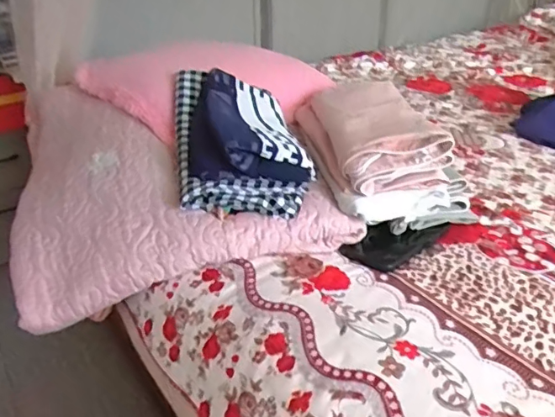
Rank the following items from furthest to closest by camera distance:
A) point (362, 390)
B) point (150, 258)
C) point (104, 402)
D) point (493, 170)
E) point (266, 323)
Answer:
1. point (104, 402)
2. point (493, 170)
3. point (150, 258)
4. point (266, 323)
5. point (362, 390)

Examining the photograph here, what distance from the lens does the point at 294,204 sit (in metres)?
0.62

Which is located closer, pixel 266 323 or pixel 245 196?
pixel 266 323

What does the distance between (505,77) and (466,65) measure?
0.13 m

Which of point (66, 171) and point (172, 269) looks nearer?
point (172, 269)

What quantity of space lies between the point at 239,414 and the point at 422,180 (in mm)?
358

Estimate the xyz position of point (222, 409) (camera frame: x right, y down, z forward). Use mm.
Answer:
(-52, 192, 484)

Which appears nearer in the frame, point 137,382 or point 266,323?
point 266,323

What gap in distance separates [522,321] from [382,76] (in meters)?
0.93

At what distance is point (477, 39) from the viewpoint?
161.8 centimetres

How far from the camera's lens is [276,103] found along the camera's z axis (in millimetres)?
799

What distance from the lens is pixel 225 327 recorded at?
1.749 ft

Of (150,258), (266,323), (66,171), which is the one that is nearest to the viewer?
(266,323)

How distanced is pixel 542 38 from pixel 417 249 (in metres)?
1.27

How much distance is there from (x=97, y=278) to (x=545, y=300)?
513 millimetres

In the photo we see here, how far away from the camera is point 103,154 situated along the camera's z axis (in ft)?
2.22

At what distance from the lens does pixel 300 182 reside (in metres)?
0.63

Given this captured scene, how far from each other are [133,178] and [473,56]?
1198 mm

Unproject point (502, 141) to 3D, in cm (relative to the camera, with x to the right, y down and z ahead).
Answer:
(42.3, -12.6, 95.6)

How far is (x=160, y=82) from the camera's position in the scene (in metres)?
0.77

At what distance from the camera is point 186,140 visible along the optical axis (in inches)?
26.49

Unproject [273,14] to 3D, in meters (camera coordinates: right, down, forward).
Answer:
(-0.012, -0.624, 1.636)

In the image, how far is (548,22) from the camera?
5.599 ft
